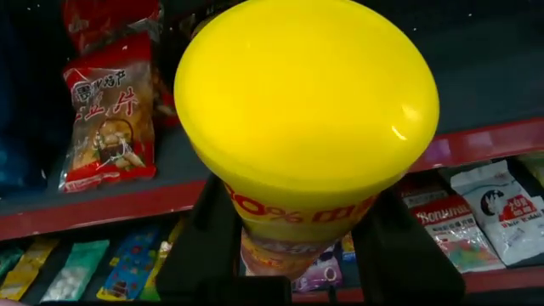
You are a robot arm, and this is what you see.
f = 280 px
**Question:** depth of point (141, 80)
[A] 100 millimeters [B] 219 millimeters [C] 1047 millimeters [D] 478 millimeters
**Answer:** [D]

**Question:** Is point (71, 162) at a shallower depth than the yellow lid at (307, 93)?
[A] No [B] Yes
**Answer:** [A]

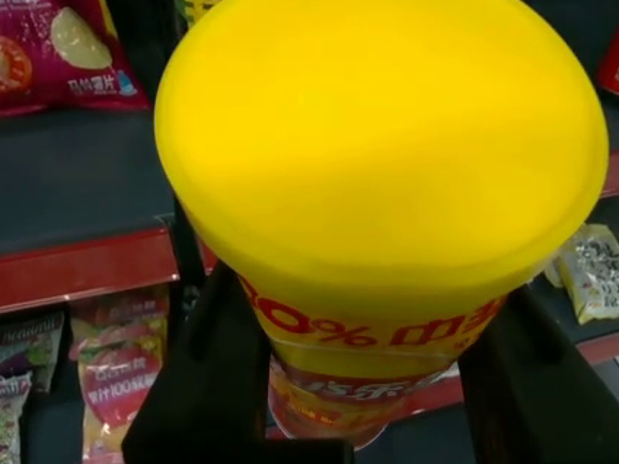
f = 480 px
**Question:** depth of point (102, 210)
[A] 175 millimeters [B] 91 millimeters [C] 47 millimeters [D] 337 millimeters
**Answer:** [D]

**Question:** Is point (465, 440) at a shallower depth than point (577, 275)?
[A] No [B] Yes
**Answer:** [A]

